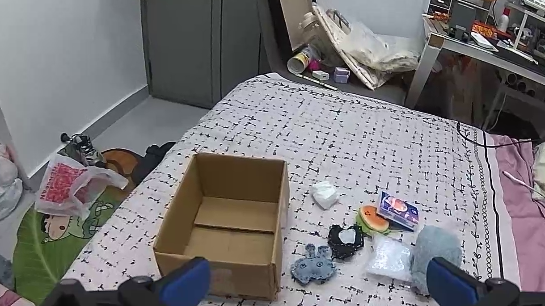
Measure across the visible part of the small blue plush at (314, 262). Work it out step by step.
Physical span ≈ 6.0 cm
Edge pixels: (291, 267), (331, 259)
Span in pixels = √((331 − 291)² + (267 − 259)²) = 41 px
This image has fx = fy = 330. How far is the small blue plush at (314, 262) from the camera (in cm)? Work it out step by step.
Depth = focal length × physical span ÷ span in pixels = 330 × 6.0 ÷ 41 = 48.3 cm
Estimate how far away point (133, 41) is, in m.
1.459
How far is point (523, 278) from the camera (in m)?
0.489
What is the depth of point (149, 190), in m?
0.553
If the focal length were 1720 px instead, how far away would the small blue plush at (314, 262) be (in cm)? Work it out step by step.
Depth = focal length × physical span ÷ span in pixels = 1720 × 6.0 ÷ 41 = 251.7 cm
